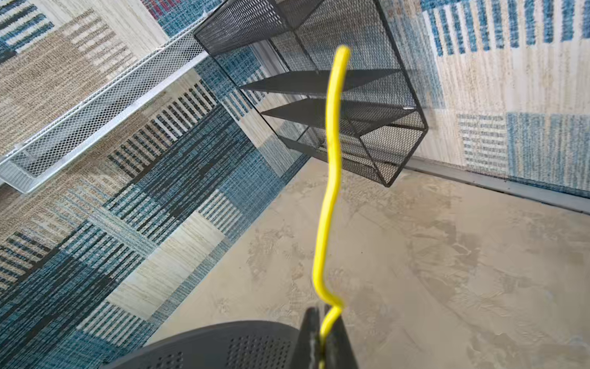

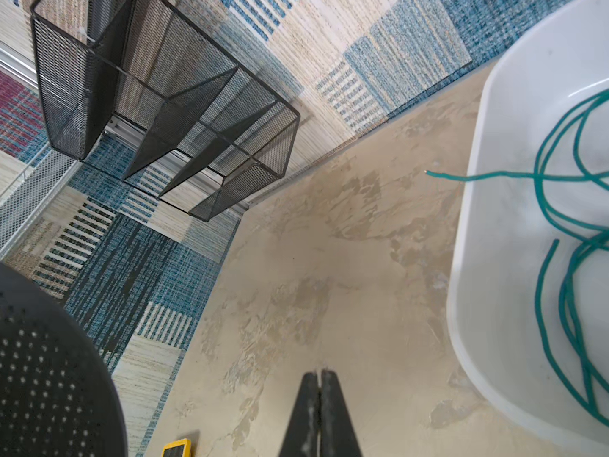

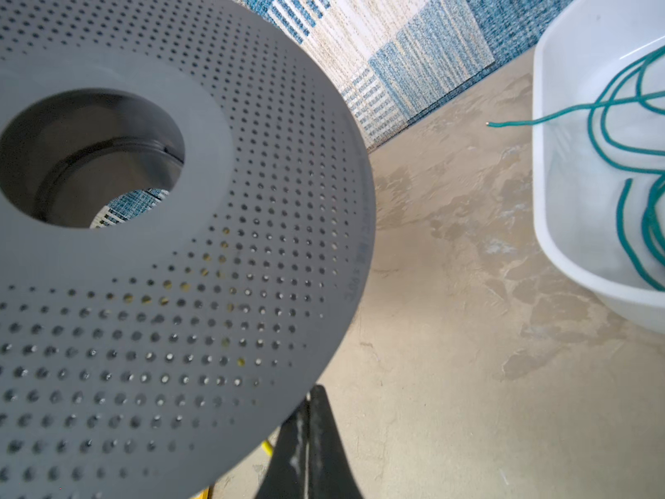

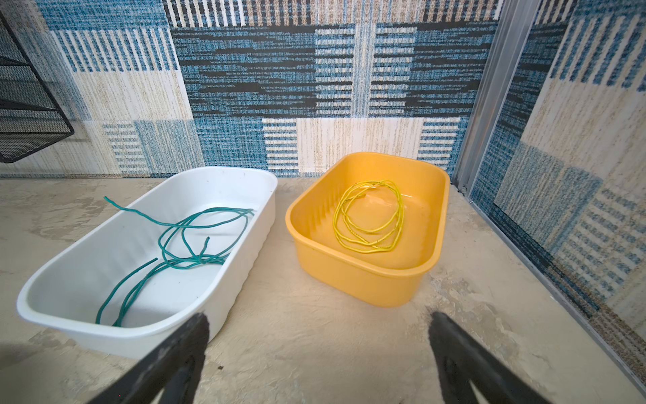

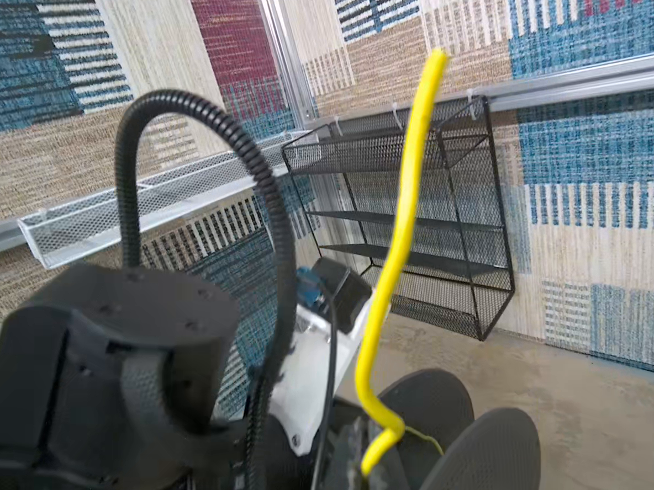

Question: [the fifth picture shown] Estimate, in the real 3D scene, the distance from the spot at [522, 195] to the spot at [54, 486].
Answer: 582 mm or so.

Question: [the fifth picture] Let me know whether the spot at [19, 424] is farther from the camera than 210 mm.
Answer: nope

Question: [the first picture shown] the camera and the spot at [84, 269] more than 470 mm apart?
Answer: yep

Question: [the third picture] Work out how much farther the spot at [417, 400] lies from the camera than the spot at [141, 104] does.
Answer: Looks like 132 mm.

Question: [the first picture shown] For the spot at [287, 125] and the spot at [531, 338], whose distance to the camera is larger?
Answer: The spot at [287, 125], I'd say.

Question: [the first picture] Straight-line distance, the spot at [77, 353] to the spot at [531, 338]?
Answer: It's about 840 mm.

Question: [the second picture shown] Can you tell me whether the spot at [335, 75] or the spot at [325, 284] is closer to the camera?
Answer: The spot at [325, 284], it seems.

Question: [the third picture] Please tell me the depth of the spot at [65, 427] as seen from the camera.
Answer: That's 56 mm.

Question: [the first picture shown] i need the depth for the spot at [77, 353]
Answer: The camera is 647 mm from the spot at [77, 353].

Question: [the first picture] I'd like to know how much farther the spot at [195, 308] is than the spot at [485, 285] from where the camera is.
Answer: About 300 mm further away.

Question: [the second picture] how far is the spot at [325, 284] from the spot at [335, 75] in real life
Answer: I get 293 mm.

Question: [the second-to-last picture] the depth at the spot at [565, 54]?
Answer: Depth: 294 mm.

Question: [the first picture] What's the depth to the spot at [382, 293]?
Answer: Around 380 mm.

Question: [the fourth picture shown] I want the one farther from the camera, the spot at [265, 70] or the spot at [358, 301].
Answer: the spot at [265, 70]

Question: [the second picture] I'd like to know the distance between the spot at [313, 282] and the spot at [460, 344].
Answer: 249 mm

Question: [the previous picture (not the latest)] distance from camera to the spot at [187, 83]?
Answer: I'd estimate 435 mm.

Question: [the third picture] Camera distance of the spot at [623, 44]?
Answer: The depth is 240 mm.

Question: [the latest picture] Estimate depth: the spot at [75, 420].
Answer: That's 128 mm.

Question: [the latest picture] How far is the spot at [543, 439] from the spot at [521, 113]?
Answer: Estimated: 404 mm.

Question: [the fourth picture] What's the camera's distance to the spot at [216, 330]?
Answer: I'd say 205 mm.

